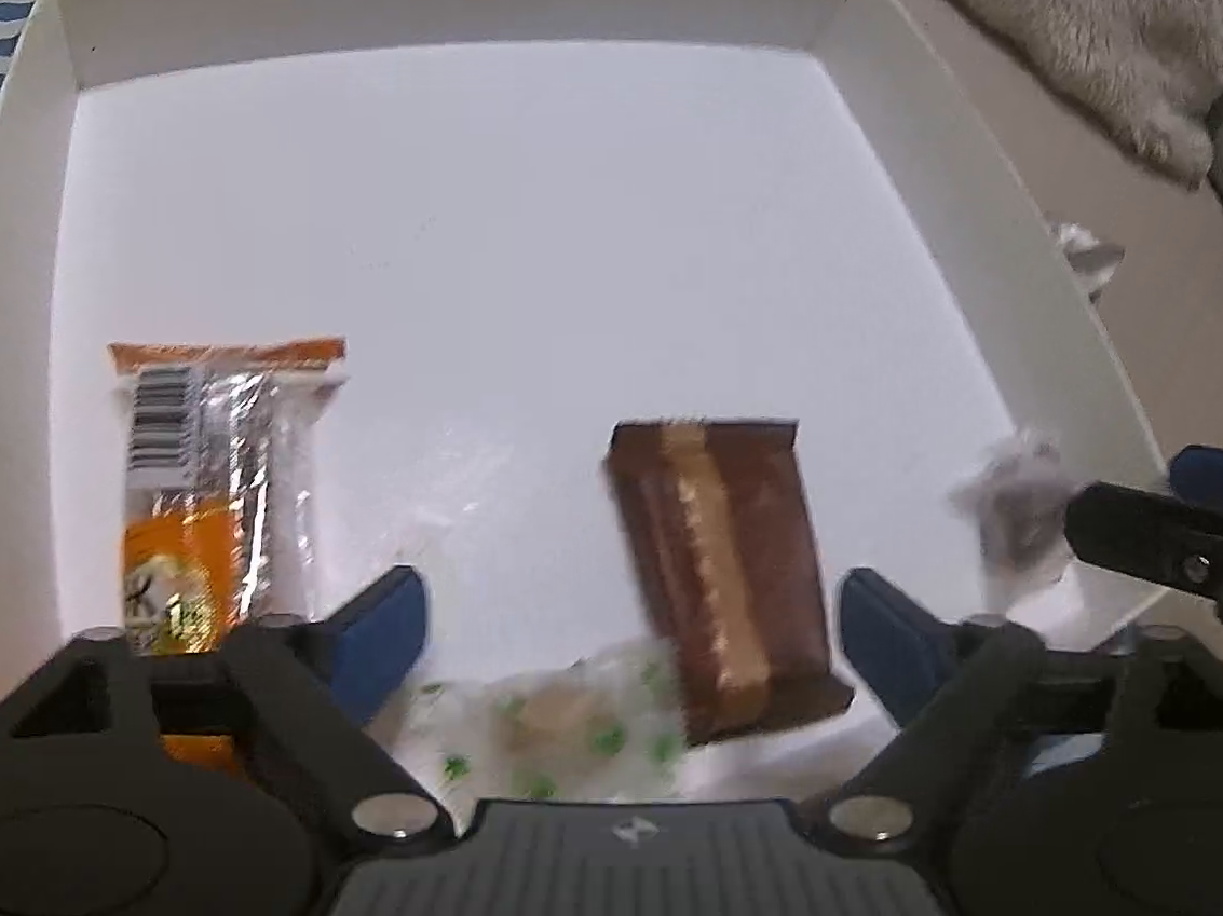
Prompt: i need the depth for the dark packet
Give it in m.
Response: about 0.208 meters

